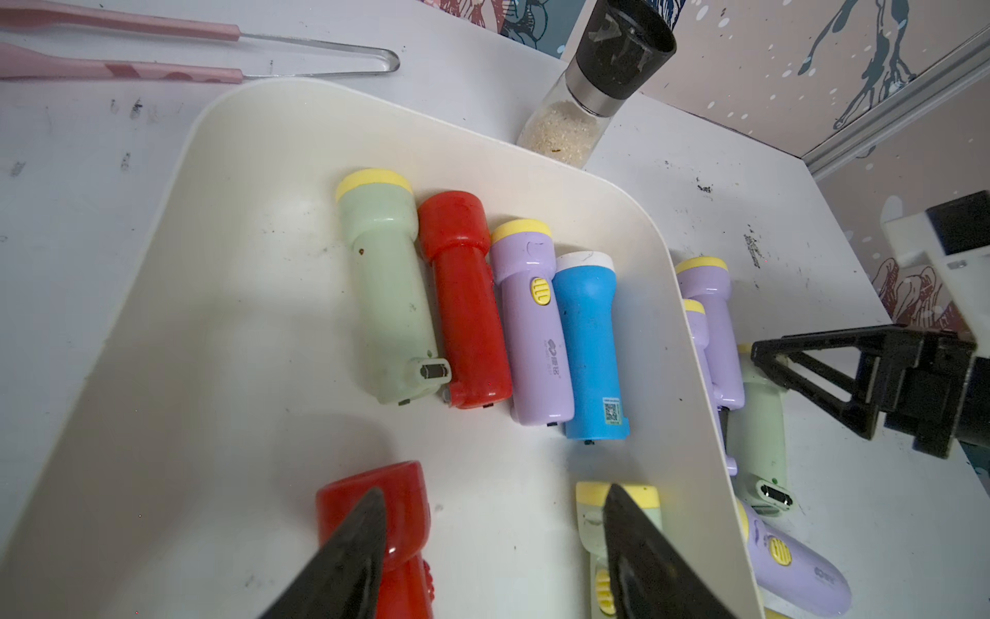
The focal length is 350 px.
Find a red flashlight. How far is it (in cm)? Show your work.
Location: (455, 239)
Endpoints: (446, 192), (486, 405)
Size in pixels = sqrt((486 - 446)**2 + (405 - 192)**2) = 217 px
Real size ~ 12.2 cm
Depth = focal length * real size / size in pixels = 350 * 12.2 / 217 = 19.7 cm
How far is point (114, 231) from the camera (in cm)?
17.6
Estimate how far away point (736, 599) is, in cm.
15.6
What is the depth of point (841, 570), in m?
0.29
